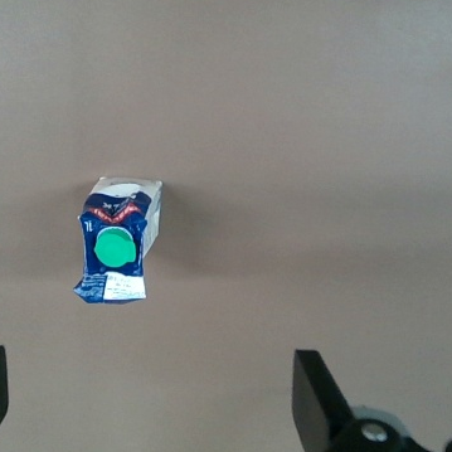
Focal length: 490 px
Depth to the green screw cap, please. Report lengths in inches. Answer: 16.1
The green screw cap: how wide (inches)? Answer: 1.3
